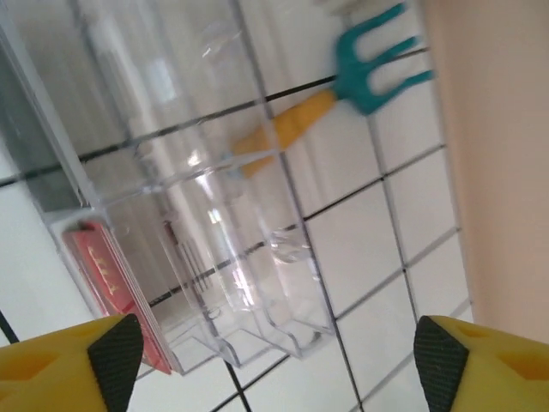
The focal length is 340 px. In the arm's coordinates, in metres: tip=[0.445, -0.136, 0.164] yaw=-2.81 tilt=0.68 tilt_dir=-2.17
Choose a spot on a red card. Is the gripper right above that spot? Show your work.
Red card: at (105, 283)
Going straight down, the gripper lands at: (151, 247)
Error right in the image ≈ -0.030 m
Error up in the image ≈ -0.012 m
Image right, in the arm's axes = (cos(yaw), sin(yaw)) = (cos(-2.81), sin(-2.81)) = (-0.946, -0.326)
Image up, in the arm's axes = (-sin(yaw), cos(yaw)) = (0.326, -0.946)
Move = error right · image right + error up · image up = -0.030 · (-0.946, -0.326) + (-0.012) · (0.326, -0.946) = (0.024, 0.021) m
Goal = tip + move = (0.445, -0.136) + (0.024, 0.021) = (0.469, -0.115) m
Distance to move = √(0.024² + 0.021²) = 0.032 m
Lined up (within 0.02 m)? 0.032 ≥ 0.02, so no
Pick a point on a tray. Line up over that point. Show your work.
Tray: at (257, 283)
Going straight down, the gripper lands at: (151, 247)
Error right in the image ≈ 0.078 m
Error up in the image ≈ -0.037 m
Image right, in the arm's axes = (cos(yaw), sin(yaw)) = (cos(-2.81), sin(-2.81)) = (-0.946, -0.326)
Image up, in the arm's axes = (-sin(yaw), cos(yaw)) = (0.326, -0.946)
Move = error right · image right + error up · image up = 0.078 · (-0.946, -0.326) + (-0.037) · (0.326, -0.946) = (-0.086, 0.010) m
Goal = tip + move = (0.445, -0.136) + (-0.086, 0.010) = (0.359, -0.126) m
Distance to move = √((-0.086)² + 0.010²) = 0.087 m
Already lined up (within 0.02 m)? 0.087 ≥ 0.02, so no
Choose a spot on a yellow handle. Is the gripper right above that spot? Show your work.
Yellow handle: at (302, 118)
Going straight down, the gripper lands at: (151, 247)
Error right in the image ≈ 0.105 m
Error up in the image ≈ 0.087 m
Image right, in the arm's axes = (cos(yaw), sin(yaw)) = (cos(-2.81), sin(-2.81)) = (-0.946, -0.326)
Image up, in the arm's axes = (-sin(yaw), cos(yaw)) = (0.326, -0.946)
Move = error right · image right + error up · image up = 0.105 · (-0.946, -0.326) + 0.087 · (0.326, -0.946) = (-0.071, -0.117) m
Goal = tip + move = (0.445, -0.136) + (-0.071, -0.117) = (0.374, -0.253) m
Distance to move = √((-0.071)² + (-0.117)²) = 0.137 m
Lined up (within 0.02 m)? 0.137 ≥ 0.02, so no
